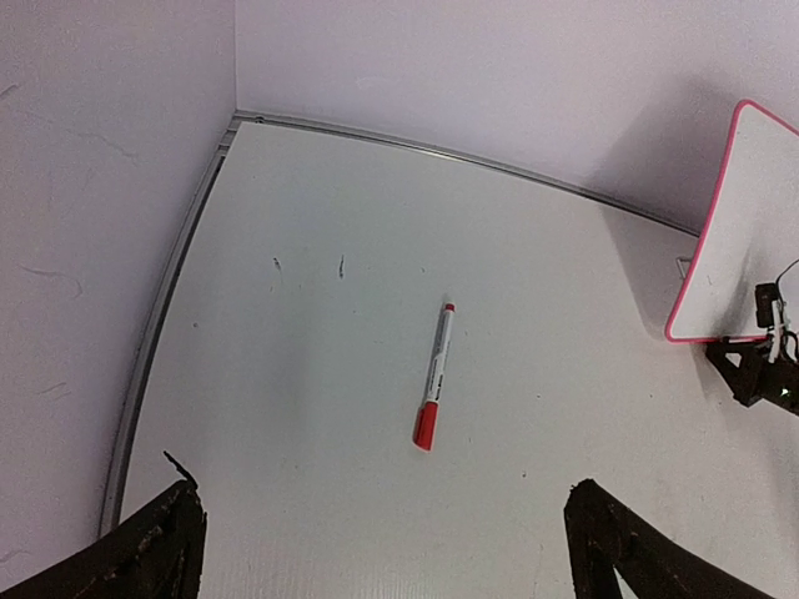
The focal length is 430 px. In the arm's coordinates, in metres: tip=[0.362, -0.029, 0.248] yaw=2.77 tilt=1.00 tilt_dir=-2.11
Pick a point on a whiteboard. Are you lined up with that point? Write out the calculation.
Whiteboard: pixel (287, 383)
Spot straight below the gripper: (315, 513)
Error right in the picture ≈ -0.029 m
Error up in the picture ≈ 0.108 m
Picture right, in the arm's axes = (cos(yaw), sin(yaw)) = (cos(2.77), sin(2.77)) = (-0.932, 0.363)
Picture up, in the arm's axes = (-sin(yaw), cos(yaw)) = (-0.363, -0.932)
Move = error right · picture right + error up · picture up = -0.029 · (-0.932, 0.363) + 0.108 · (-0.363, -0.932) = (-0.012, -0.111) m
New position = tip + move = (0.362, -0.029) + (-0.012, -0.111) = (0.350, -0.140) m
Length of the move = √((-0.012)² + (-0.111)²) = 0.112 m
Lined up (within 0.02 m)? 0.112 ≥ 0.02, so no
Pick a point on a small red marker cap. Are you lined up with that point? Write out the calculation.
Small red marker cap: pixel (426, 424)
Spot straight below the gripper: (315, 513)
Error right in the picture ≈ 0.092 m
Error up in the picture ≈ 0.078 m
Picture right, in the arm's axes = (cos(yaw), sin(yaw)) = (cos(2.77), sin(2.77)) = (-0.932, 0.363)
Picture up, in the arm's axes = (-sin(yaw), cos(yaw)) = (-0.363, -0.932)
Move = error right · picture right + error up · picture up = 0.092 · (-0.932, 0.363) + 0.078 · (-0.363, -0.932) = (-0.114, -0.039) m
New position = tip + move = (0.362, -0.029) + (-0.114, -0.039) = (0.248, -0.068) m
Length of the move = √((-0.114)² + (-0.039)²) = 0.120 m
Lined up (within 0.02 m)? 0.120 ≥ 0.02, so no
